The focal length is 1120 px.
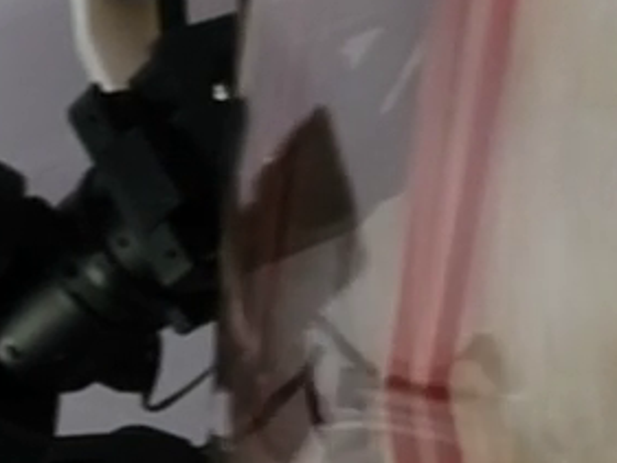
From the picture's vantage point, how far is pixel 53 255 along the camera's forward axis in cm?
36.8

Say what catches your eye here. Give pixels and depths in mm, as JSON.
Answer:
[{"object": "rail", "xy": [488, 44], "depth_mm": 301}]

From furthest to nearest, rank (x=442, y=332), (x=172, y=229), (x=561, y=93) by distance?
(x=442, y=332) > (x=172, y=229) > (x=561, y=93)

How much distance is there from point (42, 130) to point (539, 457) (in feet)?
1.541

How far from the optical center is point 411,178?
1.099 feet

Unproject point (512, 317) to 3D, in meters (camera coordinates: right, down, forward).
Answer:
(0.053, 0.022, 0.288)

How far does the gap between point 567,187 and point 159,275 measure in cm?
15.0

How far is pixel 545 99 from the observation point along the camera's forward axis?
26.0 centimetres

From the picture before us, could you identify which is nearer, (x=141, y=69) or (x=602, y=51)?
(x=602, y=51)

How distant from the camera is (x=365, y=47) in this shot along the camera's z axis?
314 mm

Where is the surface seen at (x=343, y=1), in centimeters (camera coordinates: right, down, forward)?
(1.0, -6.5, 31.1)

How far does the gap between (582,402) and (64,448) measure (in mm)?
365

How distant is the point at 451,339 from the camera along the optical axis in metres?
0.357

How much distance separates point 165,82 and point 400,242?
0.088 m

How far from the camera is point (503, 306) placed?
29.7 cm

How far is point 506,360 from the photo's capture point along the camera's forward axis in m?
0.293

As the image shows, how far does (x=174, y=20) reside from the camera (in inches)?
14.25

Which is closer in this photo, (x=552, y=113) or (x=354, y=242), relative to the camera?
(x=552, y=113)
